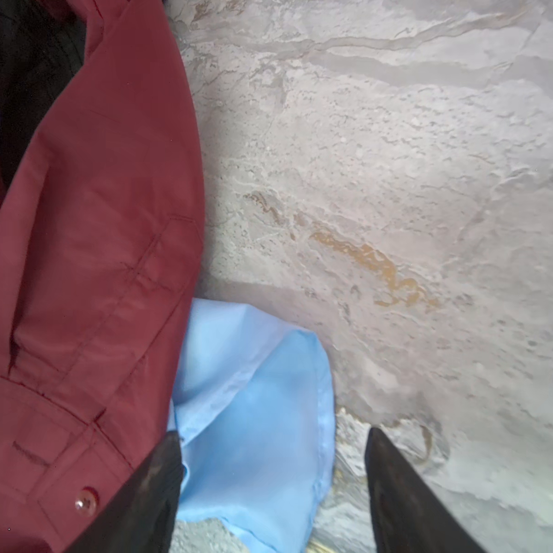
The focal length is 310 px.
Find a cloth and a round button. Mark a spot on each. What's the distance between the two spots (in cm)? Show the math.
Cloth: pixel (254, 415), depth: about 15.8 cm
Round button: pixel (88, 500), depth: about 14.7 cm
Difference in the image plane: about 8.4 cm
Depth difference = 15.8 - 14.7 = 1.1 cm
Straight-line distance = sqrt(difference in the image plane^2 + depth difference^2) = sqrt(8.4^2 + 1.1^2) = 8.5 cm
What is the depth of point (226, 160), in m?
0.213
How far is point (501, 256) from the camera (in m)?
0.136
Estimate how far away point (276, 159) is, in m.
0.196
